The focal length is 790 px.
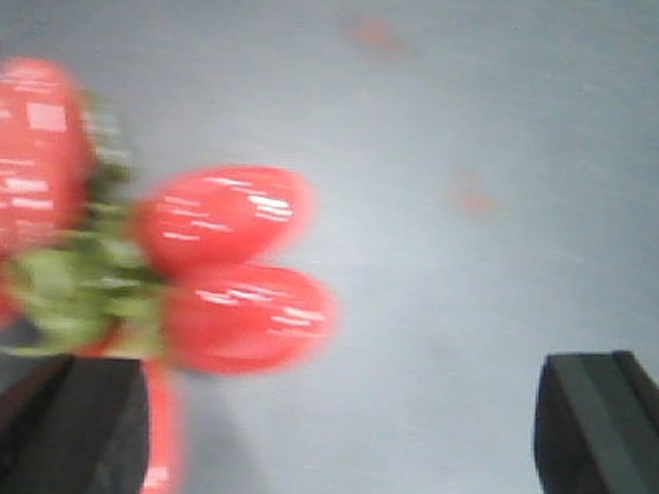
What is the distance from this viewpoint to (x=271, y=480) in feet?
0.622

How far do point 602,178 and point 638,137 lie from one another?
0.074 ft

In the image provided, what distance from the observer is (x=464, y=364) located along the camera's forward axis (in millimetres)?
213

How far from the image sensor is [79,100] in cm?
17.1

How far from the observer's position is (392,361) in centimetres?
20.5

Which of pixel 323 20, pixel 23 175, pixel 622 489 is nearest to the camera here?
pixel 622 489

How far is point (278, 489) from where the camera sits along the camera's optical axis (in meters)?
0.190

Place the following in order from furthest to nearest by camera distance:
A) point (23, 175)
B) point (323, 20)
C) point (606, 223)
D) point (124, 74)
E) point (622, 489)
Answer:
point (606, 223)
point (323, 20)
point (124, 74)
point (23, 175)
point (622, 489)

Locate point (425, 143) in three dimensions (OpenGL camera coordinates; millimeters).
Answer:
(27, 29, -219)

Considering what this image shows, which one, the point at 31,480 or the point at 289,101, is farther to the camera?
the point at 289,101

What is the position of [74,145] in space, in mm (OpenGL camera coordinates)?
(-52, 21, -161)

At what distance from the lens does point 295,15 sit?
0.688 ft

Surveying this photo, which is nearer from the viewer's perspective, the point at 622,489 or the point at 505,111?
the point at 622,489

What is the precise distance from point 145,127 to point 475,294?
0.323ft

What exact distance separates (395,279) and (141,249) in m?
0.076

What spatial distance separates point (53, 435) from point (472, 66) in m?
0.172

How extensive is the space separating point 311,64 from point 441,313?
7.5 cm

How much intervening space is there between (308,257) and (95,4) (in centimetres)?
8.1

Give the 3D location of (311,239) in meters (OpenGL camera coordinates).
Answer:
(-0.005, 0.002, -0.201)

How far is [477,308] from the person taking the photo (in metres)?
0.217

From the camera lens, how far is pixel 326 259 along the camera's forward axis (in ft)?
0.662

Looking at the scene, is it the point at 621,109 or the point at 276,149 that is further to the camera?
the point at 621,109

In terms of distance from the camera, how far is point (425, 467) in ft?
0.671
